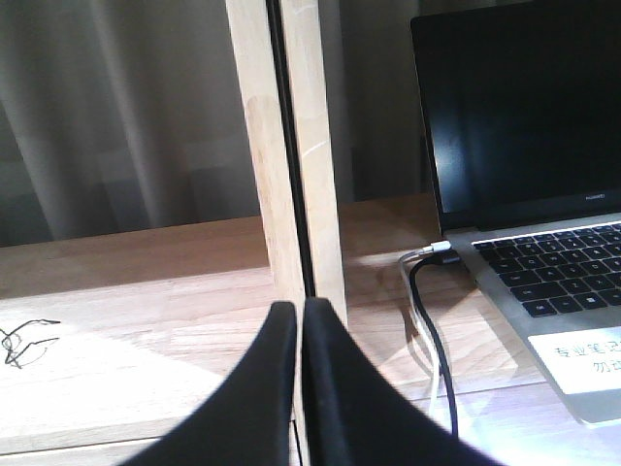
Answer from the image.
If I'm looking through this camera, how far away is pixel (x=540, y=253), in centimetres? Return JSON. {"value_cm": 41.9}
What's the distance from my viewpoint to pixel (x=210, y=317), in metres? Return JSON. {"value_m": 0.410}
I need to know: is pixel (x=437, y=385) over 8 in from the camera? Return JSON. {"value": true}
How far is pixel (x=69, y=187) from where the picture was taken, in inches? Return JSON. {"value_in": 25.4}
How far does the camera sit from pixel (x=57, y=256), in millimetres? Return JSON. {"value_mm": 554}
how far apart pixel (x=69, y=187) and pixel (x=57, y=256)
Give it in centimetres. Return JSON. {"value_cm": 12.8}
